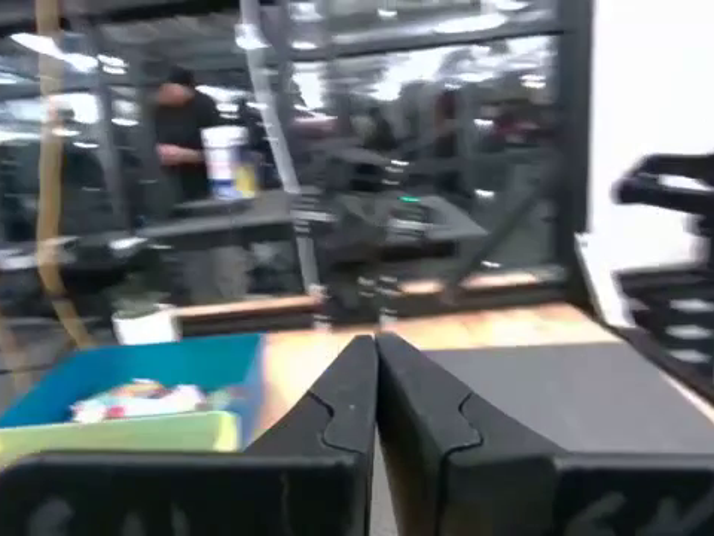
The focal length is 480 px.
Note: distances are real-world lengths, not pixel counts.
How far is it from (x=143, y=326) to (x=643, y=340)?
710mm

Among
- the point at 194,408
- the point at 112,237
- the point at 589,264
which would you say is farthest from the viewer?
the point at 112,237

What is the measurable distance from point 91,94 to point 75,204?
0.774m

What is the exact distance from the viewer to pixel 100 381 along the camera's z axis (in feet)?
2.043

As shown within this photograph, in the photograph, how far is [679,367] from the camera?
1.950 ft

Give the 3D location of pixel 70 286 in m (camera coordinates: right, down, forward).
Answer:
(-1.329, 0.086, 2.149)

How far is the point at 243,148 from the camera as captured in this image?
4.691 feet

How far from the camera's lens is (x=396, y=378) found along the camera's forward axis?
84mm

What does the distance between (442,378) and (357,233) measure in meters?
0.544

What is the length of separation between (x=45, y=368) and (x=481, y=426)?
3.491 m

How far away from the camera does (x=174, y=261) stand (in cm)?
113.5

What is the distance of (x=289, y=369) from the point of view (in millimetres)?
669

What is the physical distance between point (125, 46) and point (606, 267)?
329.3cm

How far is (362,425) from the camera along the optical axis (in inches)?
2.57

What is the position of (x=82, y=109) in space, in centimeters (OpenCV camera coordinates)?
(-192.2, -110.8, 325.0)

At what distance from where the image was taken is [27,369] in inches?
111.95

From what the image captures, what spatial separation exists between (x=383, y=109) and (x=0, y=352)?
3071 mm

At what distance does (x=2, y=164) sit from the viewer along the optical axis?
3.372 m

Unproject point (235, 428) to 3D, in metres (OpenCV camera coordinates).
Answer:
(-0.114, 0.150, 0.444)

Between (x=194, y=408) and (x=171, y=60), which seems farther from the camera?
(x=171, y=60)

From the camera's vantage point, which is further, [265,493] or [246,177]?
[246,177]

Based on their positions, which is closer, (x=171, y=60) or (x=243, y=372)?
(x=243, y=372)

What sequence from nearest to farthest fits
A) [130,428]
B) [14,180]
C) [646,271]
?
[130,428] → [646,271] → [14,180]
